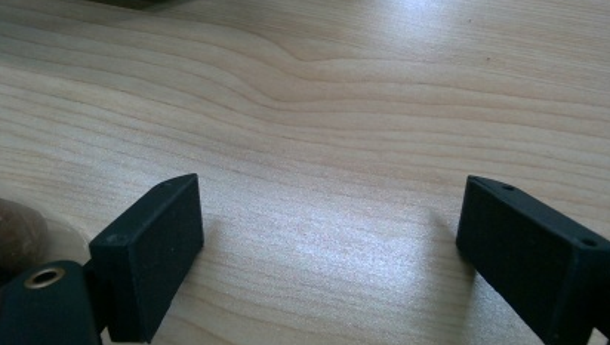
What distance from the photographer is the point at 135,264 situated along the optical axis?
63mm

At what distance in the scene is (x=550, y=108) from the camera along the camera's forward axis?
0.533ft

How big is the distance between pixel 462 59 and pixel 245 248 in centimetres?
15.1

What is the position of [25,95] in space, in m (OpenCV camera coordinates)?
(-0.147, -0.041, 0.167)

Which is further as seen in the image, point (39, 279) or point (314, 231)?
point (314, 231)

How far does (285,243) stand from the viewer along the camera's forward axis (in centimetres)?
13.1

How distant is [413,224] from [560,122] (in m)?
0.10

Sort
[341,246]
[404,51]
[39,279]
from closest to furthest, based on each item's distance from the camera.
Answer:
1. [39,279]
2. [341,246]
3. [404,51]

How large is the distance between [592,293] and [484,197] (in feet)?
0.10

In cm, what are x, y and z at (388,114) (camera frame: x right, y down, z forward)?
(4.1, -2.8, 15.8)

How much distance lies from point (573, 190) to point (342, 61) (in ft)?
0.41

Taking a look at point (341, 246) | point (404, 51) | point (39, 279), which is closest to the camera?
point (39, 279)

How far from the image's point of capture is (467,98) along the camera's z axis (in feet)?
0.53

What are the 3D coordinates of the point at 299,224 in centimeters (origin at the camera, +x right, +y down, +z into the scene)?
(-0.2, 2.2, 13.5)

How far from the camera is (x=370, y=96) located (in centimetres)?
16.3

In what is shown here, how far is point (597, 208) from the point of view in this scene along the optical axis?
0.451ft

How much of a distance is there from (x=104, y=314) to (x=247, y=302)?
0.211 feet

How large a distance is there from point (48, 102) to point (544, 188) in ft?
0.80

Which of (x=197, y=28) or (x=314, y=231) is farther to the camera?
(x=197, y=28)

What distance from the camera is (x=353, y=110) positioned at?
0.16 m

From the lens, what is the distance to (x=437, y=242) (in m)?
0.13

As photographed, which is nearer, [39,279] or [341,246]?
[39,279]

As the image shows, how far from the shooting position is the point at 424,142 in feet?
0.50
